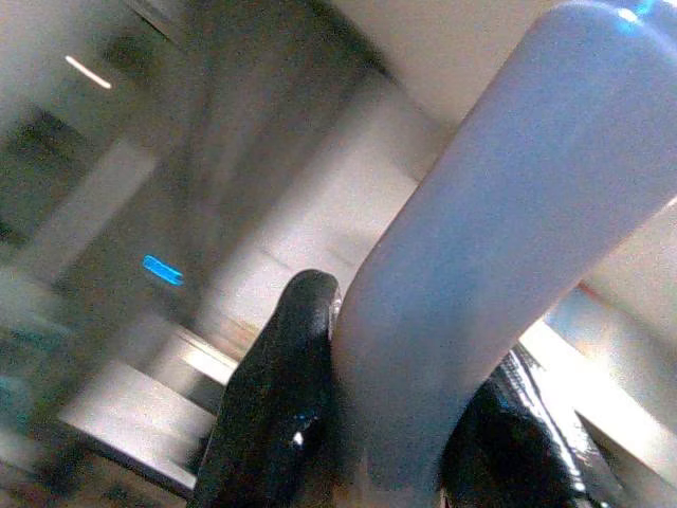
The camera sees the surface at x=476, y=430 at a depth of 59 mm.
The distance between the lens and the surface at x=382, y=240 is 63 mm.
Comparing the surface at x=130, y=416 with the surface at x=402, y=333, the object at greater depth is the surface at x=130, y=416.
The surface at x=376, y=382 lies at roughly 60 mm from the camera.
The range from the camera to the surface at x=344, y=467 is 67 mm.
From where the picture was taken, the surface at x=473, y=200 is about 56 mm away.
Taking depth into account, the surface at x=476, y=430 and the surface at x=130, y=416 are 990 mm apart.
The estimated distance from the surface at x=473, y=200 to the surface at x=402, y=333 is 20 mm.
